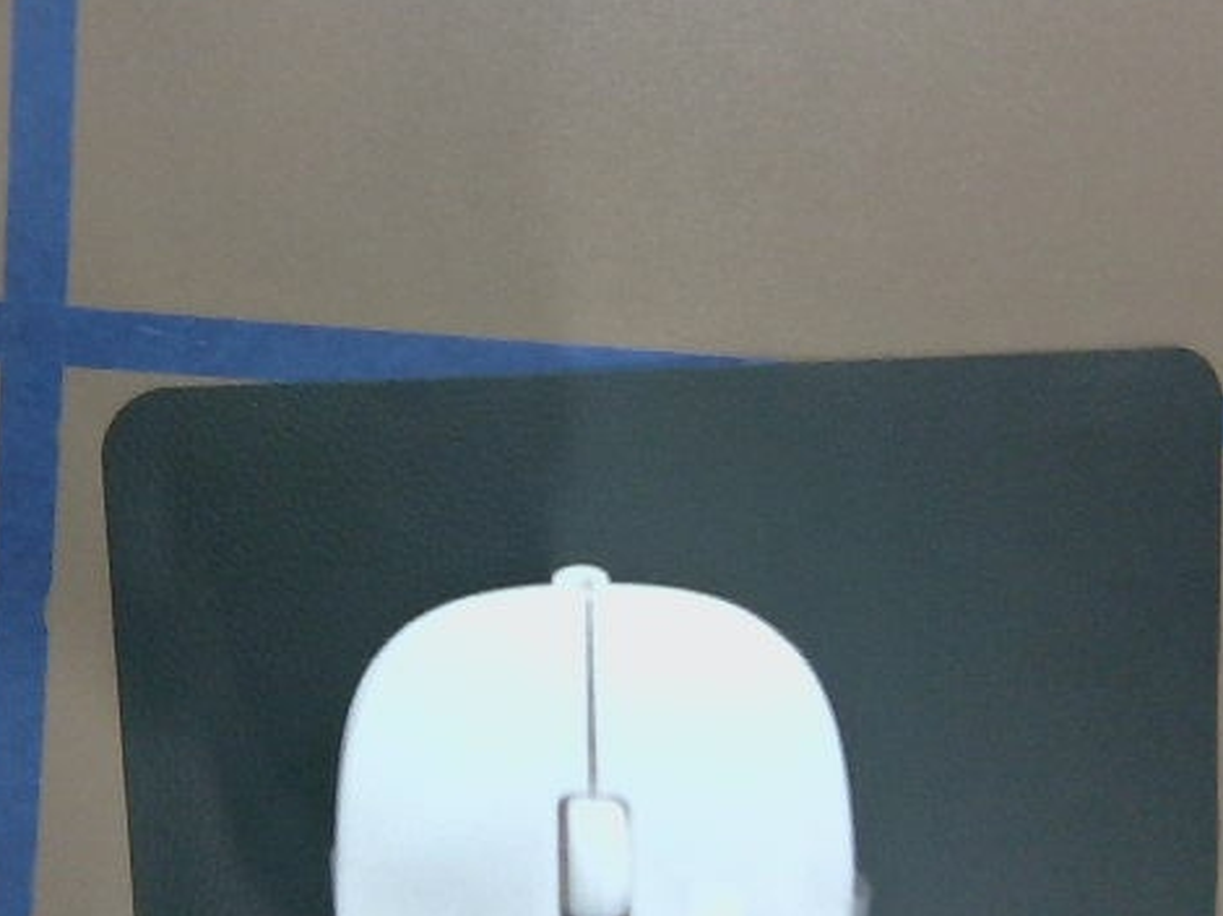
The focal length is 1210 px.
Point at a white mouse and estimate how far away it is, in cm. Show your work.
Pixel: (597, 834)
Edges: (336, 808), (849, 808)
Size in pixels = 849 - 336 = 513 px
Actual size ≈ 5.7 cm
Depth = focal length * actual size / size in pixels = 1210 * 5.7 / 513 = 13.4 cm
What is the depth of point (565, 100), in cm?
21.2
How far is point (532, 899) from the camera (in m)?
0.13
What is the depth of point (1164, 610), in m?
0.24
